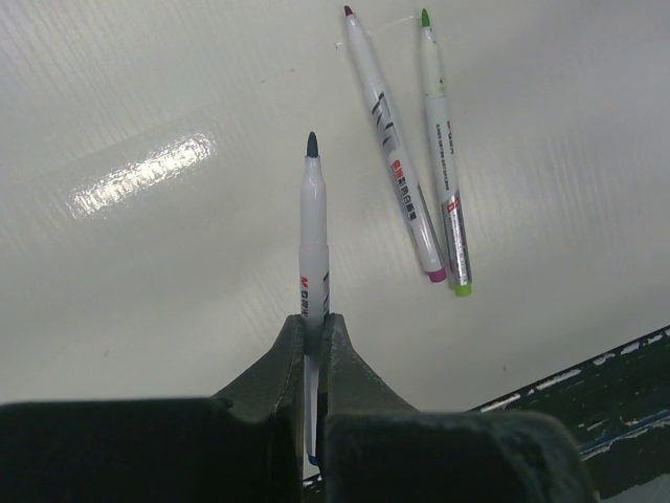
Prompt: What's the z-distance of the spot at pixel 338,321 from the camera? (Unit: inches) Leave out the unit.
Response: 5.4

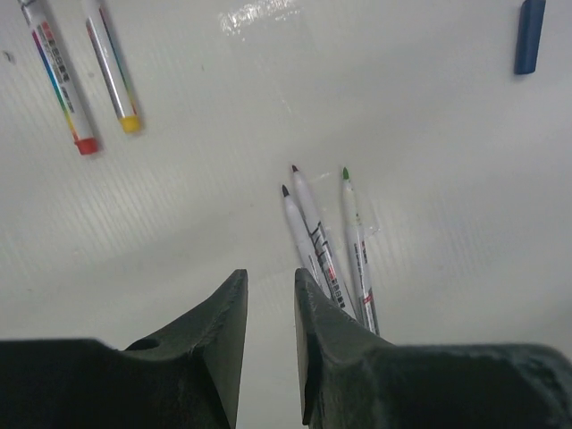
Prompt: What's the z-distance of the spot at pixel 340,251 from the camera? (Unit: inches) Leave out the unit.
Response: 8.8

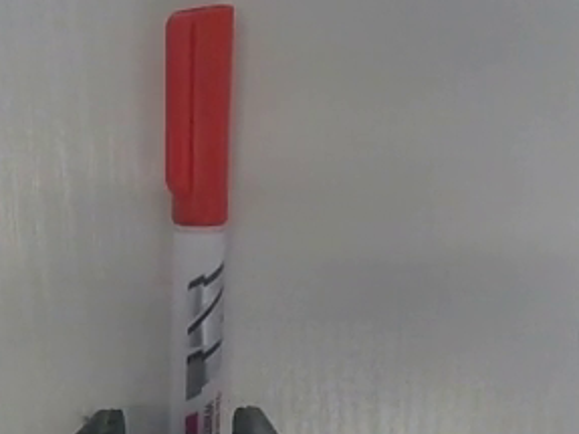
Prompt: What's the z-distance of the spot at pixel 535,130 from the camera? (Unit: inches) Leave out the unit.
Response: 6.8

